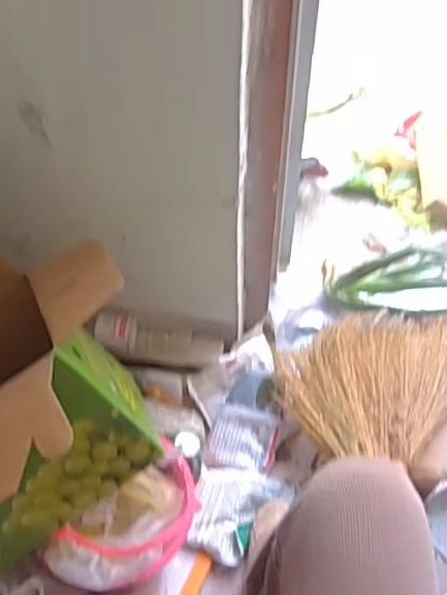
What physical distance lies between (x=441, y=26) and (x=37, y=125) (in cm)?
142.9

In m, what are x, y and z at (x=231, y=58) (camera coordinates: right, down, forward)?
(0.010, -0.247, 0.685)

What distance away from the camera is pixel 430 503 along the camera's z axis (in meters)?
1.000

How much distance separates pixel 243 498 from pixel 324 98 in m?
1.381

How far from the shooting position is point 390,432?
944mm

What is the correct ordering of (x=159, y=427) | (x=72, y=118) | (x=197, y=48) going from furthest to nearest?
(x=159, y=427), (x=72, y=118), (x=197, y=48)

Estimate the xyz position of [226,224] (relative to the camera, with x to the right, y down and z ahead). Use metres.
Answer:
(0.006, -0.096, 0.872)

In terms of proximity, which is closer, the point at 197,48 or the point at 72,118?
the point at 197,48

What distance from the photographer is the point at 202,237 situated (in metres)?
0.902

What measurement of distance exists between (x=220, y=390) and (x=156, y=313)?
182 millimetres

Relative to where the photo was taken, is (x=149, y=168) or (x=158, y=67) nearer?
(x=158, y=67)

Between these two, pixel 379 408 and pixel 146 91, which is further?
pixel 379 408

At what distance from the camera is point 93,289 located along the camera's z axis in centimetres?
67.4

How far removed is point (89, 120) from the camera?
792 mm

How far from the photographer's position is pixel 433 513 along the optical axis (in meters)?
0.978

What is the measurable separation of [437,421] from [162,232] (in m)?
0.540

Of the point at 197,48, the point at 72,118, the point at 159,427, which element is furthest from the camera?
the point at 159,427

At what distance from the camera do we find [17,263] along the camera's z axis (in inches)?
39.56

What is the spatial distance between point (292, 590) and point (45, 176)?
64.1cm

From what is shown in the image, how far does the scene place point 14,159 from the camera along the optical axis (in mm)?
857

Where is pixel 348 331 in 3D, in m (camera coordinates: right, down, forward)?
(0.221, 0.066, 1.042)

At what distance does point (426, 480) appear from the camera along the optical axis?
94.3 cm

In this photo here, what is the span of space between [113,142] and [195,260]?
215 millimetres
